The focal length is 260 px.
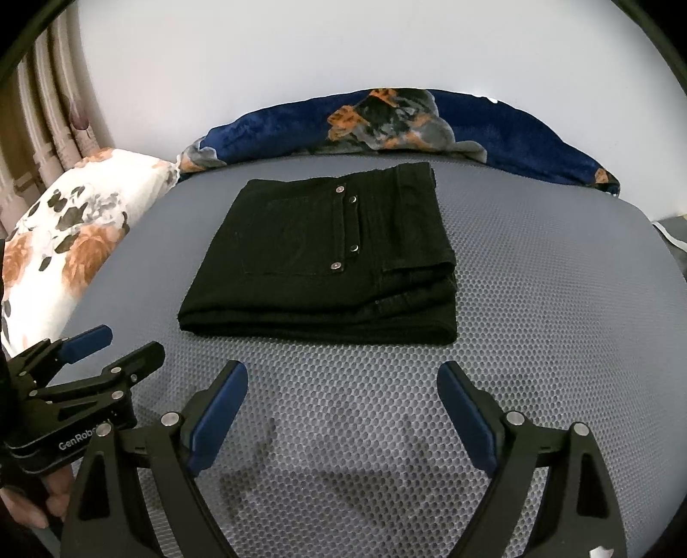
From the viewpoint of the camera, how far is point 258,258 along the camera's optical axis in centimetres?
25.7

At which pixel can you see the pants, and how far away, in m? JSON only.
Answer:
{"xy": [326, 257], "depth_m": 0.241}

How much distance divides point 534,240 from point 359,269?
233 millimetres

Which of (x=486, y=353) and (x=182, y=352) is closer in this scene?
(x=486, y=353)

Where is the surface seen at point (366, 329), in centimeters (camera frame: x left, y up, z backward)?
(-1.9, -3.0, -20.5)

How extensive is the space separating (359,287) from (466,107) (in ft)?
1.293

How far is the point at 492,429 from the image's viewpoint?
0.065 metres

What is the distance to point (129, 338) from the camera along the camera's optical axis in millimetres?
243

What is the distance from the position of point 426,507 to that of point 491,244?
0.876 ft

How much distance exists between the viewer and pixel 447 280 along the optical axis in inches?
7.54

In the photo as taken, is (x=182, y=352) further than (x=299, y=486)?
Yes

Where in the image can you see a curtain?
(39, 128)

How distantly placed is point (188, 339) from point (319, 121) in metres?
0.409

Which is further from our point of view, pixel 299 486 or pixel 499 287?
pixel 499 287

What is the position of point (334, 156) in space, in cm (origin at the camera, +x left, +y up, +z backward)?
(1.5, 25.4, -45.6)

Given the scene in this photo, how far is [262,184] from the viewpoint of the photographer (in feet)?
1.066

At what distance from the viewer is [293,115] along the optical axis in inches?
16.11

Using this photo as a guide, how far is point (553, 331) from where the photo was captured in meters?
0.187

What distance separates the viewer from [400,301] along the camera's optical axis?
0.198 meters
